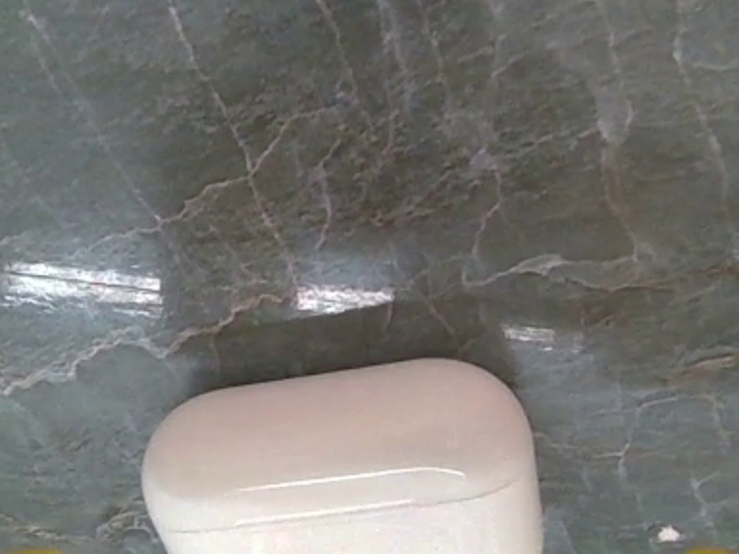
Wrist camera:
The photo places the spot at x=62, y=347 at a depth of 12.2 centimetres.
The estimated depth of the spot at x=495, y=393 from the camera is 10.6 centimetres.
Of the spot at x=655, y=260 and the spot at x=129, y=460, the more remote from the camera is the spot at x=129, y=460.
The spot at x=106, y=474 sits 13.2 centimetres from the camera.
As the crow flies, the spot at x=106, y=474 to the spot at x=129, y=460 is 0.6 centimetres.
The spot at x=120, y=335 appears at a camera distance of 12.1 centimetres.
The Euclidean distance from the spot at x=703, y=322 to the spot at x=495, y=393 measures 3.4 centimetres.
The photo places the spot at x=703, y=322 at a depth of 11.2 centimetres.
